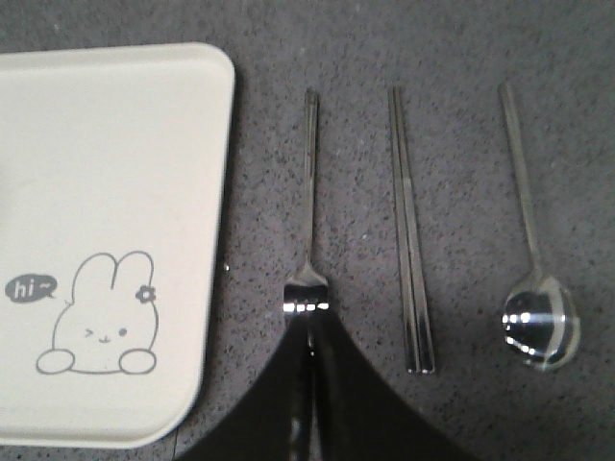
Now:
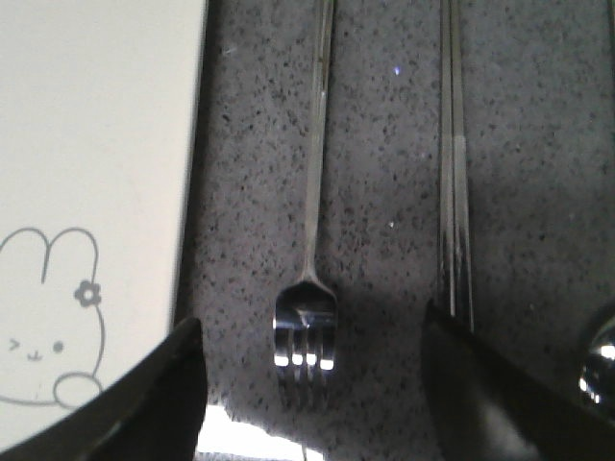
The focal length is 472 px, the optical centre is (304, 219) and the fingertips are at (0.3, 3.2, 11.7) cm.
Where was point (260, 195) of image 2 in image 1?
[270, 223]
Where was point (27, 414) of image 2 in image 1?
[98, 380]
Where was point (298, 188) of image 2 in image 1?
[297, 218]
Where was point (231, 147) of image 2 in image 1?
[248, 194]
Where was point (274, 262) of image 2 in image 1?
[281, 266]
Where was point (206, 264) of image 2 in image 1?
[232, 270]
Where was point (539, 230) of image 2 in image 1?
[467, 235]
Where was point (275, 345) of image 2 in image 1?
[284, 321]
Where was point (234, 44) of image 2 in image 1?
[250, 131]
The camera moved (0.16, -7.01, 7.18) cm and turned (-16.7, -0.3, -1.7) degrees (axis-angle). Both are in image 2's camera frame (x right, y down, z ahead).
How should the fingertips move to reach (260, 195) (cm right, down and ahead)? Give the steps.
Same point in image 1: (270, 223)
Lens distortion: small
Without the rotation = (270, 223) rotated by (16.7, 0.3, 1.7) degrees = (273, 81)
Parallax in y = 81 - 195 = -114 px
Pixels from centre = 81 - 219 = -138 px
Depth = (focal length * move down - pixels from centre * move ahead) / parallax = (472 * (-7.01) - (-138) * 7.18) / (-114) = (-3308.72 - (-990.84)) / (-114) = -2317.88 / (-114) = 20.3 cm
Right of the camera = (x - centre x) * depth / focal length = (260 - 304) * 20.3 / 472 = -1.9 cm
Down from the camera = (y - centre y) * depth / focal length = (195 - 219) * 20.3 / 472 = -1.0 cm
Offset = (right, down, depth) - fingertips = (-1.9, -1.0, 20.3) - (0.3, 3.2, 11.7) = (-2.2, -4.2, 8.6) cm
Between the fingers? no
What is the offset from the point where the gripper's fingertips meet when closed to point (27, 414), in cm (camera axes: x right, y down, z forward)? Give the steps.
Same point in image 1: (98, 380)
Lens distortion: small
Without the rotation = (98, 380) rotated by (16.7, 0.3, 1.7) degrees = (109, 231)
Parallax in y = 231 - 414 = -183 px
Pixels from centre = 231 - 219 = 12 px
Depth = (focal length * move down - pixels from centre * move ahead) / parallax = (472 * (-7.01) - 12 * 7.18) / (-183) = (-3308.72 - 86.16) / (-183) = -3394.88 / (-183) = 18.6 cm
Right of the camera = (x - centre x) * depth / focal length = (27 - 304) * 18.6 / 472 = -10.9 cm
Down from the camera = (y - centre y) * depth / focal length = (414 - 219) * 18.6 / 472 = 7.7 cm
Offset = (right, down, depth) - fingertips = (-10.9, 7.7, 18.6) - (0.3, 3.2, 11.7) = (-11.2, 4.5, 6.9) cm
Between the fingers? no
